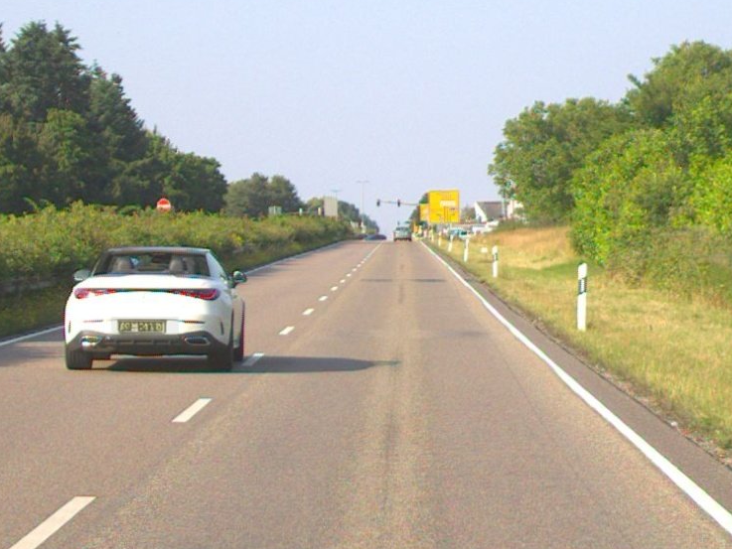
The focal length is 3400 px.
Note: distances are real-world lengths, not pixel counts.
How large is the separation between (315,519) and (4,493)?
7.93 feet

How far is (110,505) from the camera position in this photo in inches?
757

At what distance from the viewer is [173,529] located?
698 inches

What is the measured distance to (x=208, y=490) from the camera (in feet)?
66.2

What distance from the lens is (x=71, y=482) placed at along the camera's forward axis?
68.7 feet

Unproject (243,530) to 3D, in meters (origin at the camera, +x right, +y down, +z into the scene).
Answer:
(-0.64, 1.33, 17.79)

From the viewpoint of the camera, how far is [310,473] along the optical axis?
71.9ft

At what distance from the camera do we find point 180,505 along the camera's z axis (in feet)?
63.0

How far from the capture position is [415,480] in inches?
837

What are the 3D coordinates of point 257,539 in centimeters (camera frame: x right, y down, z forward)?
(-55, 134, 1726)

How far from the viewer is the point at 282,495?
20085 mm

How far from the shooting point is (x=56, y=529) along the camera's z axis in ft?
57.9

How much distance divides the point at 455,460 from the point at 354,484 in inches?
95.7

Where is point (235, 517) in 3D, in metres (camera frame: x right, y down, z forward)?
(-0.72, 1.32, 18.69)
